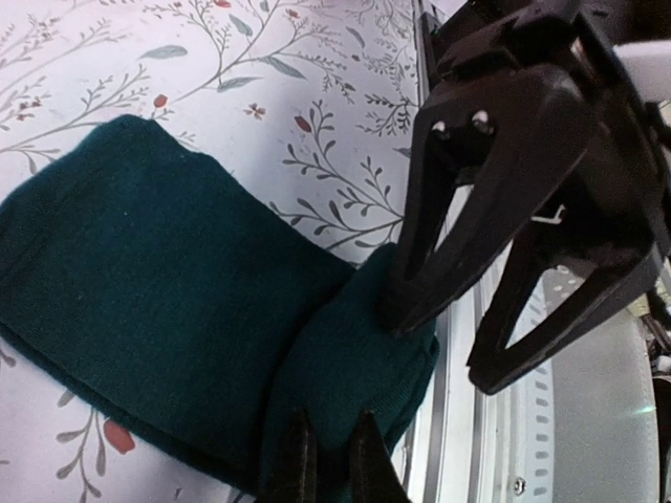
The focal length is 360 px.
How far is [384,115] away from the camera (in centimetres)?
21.5

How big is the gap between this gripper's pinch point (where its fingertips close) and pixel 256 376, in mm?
27

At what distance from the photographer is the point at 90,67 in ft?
0.381

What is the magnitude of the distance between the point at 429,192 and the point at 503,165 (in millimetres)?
37

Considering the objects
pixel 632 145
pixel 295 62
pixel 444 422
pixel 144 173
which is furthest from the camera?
pixel 295 62

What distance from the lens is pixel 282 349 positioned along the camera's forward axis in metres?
0.107

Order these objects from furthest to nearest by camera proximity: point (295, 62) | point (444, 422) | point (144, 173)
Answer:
point (295, 62) → point (444, 422) → point (144, 173)

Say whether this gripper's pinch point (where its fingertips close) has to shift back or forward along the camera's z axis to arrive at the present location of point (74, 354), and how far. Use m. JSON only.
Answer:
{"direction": "back", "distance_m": 0.020}

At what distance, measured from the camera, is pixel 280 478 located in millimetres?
61

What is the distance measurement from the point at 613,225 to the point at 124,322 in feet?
0.507

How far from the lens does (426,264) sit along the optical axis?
9.0cm

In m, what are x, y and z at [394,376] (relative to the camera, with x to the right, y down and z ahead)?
(0.018, 0.037, 0.096)

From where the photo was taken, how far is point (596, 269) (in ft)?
0.322

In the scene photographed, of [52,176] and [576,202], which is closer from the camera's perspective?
[52,176]

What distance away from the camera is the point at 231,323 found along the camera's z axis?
4.07 inches

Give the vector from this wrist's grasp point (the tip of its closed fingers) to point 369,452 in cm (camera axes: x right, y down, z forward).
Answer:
(0.8, -0.6, -2.3)

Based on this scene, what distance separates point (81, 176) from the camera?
8.9 centimetres

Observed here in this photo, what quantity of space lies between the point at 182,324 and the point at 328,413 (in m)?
0.047

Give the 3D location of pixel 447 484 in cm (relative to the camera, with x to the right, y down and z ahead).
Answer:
(4.9, 10.2, 12.4)

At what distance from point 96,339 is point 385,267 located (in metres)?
0.088

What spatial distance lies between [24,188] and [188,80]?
0.090 meters

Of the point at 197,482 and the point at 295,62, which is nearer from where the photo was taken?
the point at 197,482

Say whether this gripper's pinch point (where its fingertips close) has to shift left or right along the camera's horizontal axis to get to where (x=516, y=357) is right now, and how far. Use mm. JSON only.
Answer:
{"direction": "right", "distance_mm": 62}

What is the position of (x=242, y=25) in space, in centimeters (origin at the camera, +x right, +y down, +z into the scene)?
(-5.3, -13.1, 18.1)

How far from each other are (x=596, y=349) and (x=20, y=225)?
39.7cm

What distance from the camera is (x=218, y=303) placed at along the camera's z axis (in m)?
0.104

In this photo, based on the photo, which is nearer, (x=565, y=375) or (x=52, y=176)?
(x=52, y=176)
